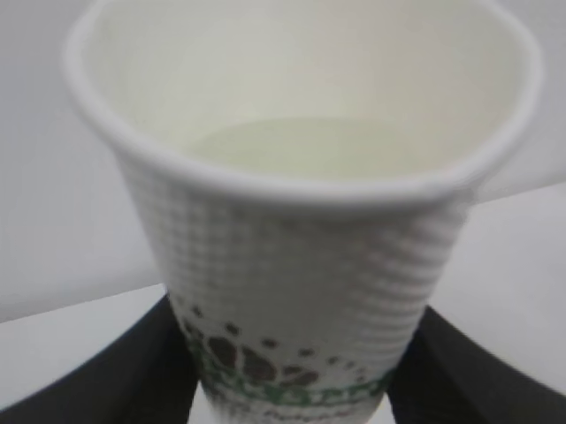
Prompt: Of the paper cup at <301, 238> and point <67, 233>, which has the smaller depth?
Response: Looks like the paper cup at <301, 238>.

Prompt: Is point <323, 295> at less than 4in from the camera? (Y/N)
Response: Y.

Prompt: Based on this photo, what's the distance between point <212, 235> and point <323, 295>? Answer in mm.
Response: Roughly 19mm in a straight line.

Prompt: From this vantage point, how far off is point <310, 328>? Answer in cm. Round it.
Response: It's roughly 7cm from the lens.

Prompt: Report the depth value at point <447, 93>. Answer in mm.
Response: Around 100mm.

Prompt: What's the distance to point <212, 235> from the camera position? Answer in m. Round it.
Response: Its depth is about 0.06m.

